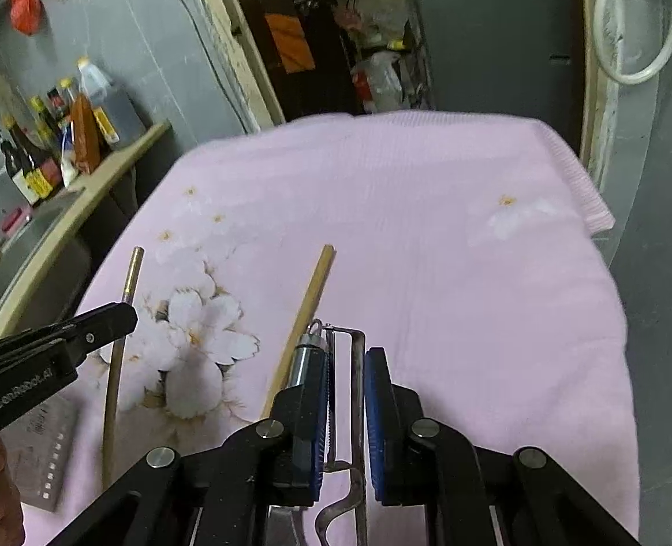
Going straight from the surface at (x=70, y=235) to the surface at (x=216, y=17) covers 48.8 centimetres.
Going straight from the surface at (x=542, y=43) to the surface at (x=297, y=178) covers 88.0 centimetres.
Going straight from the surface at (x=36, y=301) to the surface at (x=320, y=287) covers 65.2 centimetres.
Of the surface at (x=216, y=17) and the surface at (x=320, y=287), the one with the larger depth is the surface at (x=216, y=17).
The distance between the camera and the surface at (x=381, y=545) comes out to 13.2 centimetres.
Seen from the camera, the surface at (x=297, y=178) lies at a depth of 34.0 centimetres.
